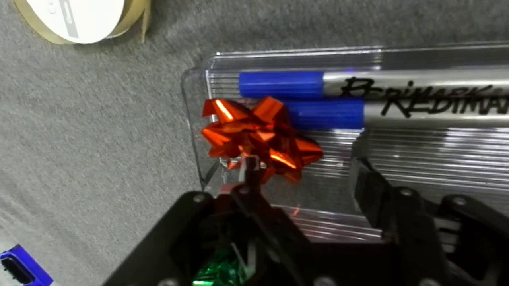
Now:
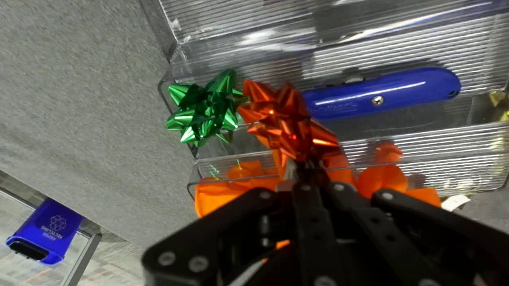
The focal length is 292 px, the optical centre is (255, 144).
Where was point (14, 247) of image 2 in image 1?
[5, 263]
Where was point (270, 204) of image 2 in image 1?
on the gripper
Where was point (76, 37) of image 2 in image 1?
[112, 130]
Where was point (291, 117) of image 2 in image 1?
moved
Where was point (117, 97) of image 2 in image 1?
[137, 195]
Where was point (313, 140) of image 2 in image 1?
moved
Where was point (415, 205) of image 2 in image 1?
on the gripper
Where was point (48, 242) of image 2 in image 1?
[38, 268]
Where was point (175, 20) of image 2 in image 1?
hidden
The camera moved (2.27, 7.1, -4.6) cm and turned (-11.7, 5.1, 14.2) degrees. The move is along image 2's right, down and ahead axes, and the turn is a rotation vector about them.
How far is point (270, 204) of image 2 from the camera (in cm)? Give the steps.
Match in image 1: it moves with the camera, so can't triangulate
Estimated depth ~ 11.4 cm
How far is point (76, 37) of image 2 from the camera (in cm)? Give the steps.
Match in image 1: (112, 130)
Lens distortion: small
With the camera's turn undone = (112, 130) rotated by (11.7, -5.1, -14.2) degrees = (69, 109)
Disparity in y = 109 - 37 = 72 px
Pixels from centre = 109 - 144 = -35 px
Depth = (focal length * move down - pixels from centre * move ahead) / disparity = (292 * 7.1 - (-35) * (-4.6)) / 72 = (2073.2 - 161) / 72 = 1912.2 / 72 = 26.6 cm
